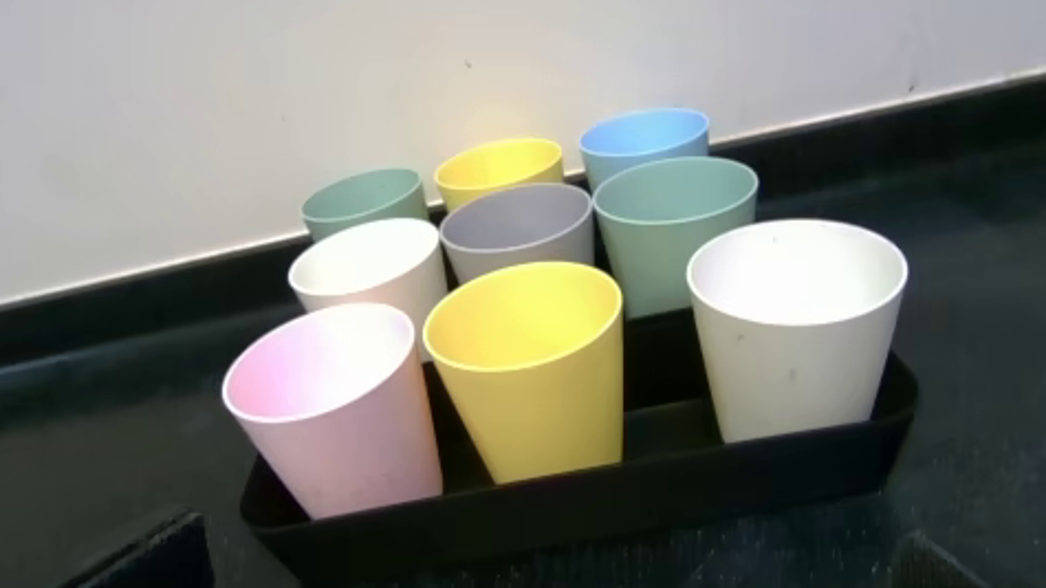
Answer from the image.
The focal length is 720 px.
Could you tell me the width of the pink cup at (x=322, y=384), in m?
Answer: Around 0.068 m
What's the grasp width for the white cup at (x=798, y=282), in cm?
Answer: Around 6.8 cm
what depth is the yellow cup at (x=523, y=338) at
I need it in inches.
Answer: Around 12.2 in
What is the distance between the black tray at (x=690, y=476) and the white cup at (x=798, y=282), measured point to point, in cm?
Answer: Around 10.0 cm
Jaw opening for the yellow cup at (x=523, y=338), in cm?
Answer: Around 6.5 cm
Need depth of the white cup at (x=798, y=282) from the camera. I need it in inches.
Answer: Around 11.9 in
